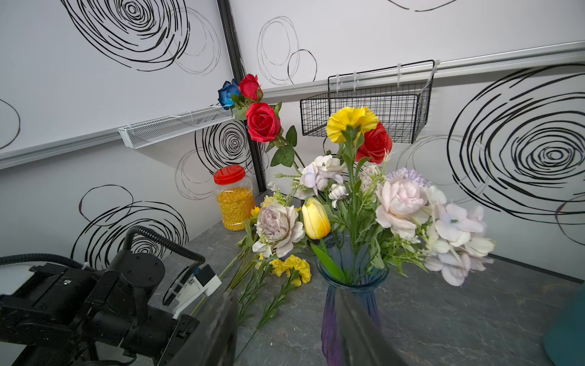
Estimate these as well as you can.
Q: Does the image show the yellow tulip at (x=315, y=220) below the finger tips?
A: no
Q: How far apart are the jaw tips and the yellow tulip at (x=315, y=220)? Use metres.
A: 0.152 m
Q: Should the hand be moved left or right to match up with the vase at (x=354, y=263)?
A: right
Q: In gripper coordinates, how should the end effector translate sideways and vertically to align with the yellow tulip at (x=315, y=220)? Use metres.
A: right: 0.033 m; down: 0.058 m
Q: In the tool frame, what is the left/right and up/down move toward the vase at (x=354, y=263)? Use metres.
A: right: 0.091 m; down: 0.129 m
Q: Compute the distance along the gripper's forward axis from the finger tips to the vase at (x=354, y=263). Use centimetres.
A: 14.1 cm
